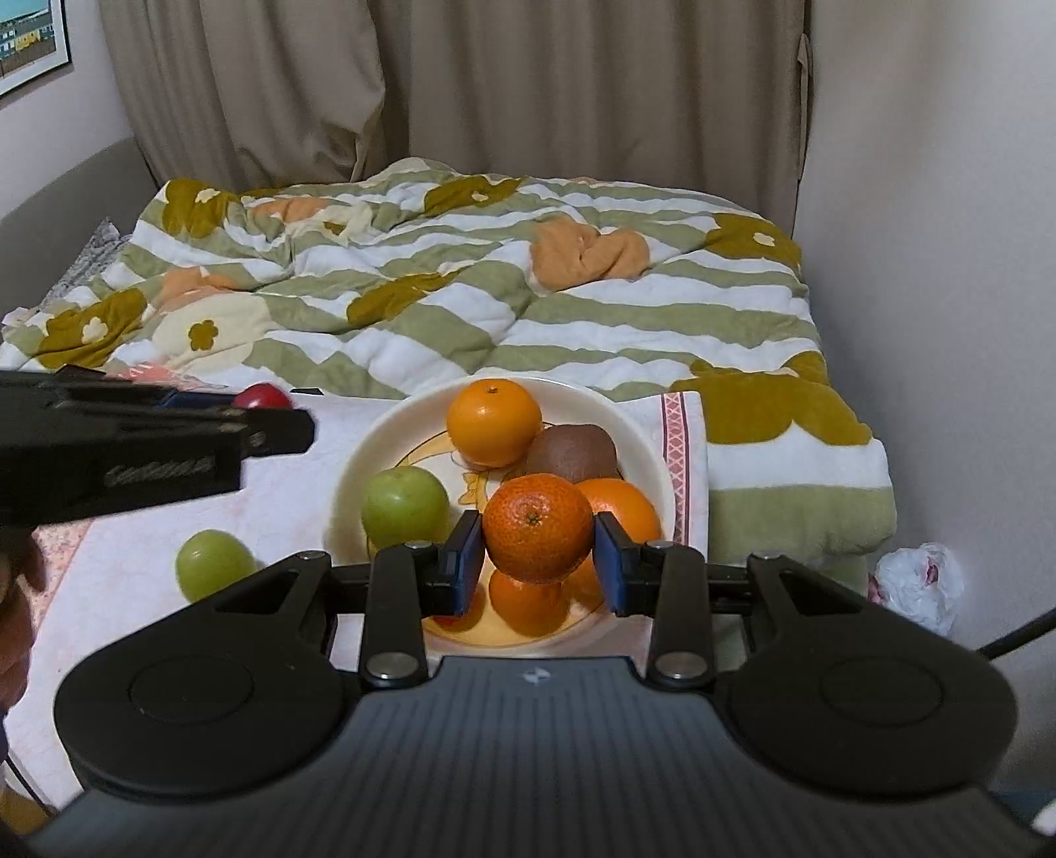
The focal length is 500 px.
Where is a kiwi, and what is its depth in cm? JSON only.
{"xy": [577, 454], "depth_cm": 27.4}
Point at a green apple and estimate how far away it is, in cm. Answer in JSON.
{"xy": [404, 501], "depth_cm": 24.9}
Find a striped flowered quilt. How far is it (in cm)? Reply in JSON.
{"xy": [394, 284], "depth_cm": 79.7}
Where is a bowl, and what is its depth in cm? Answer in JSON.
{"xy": [408, 436], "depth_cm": 32.4}
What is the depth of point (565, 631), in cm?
23.2
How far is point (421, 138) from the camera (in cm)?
122.8
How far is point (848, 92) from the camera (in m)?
0.680
